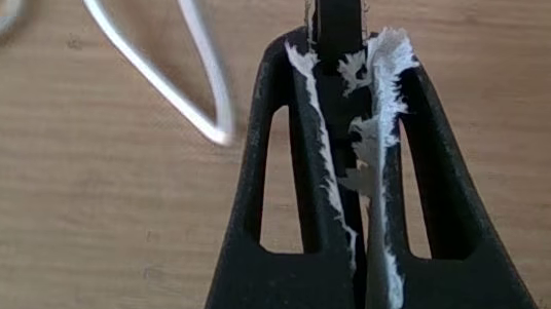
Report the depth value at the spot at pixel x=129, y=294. It's about 13.1 cm away.
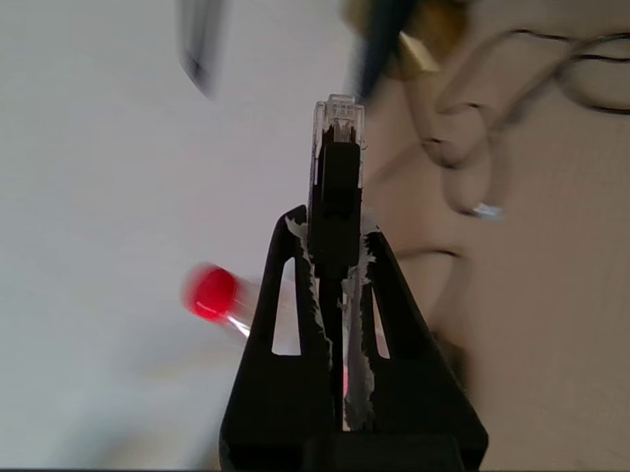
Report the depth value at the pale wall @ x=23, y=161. It's about 34.2 cm away.
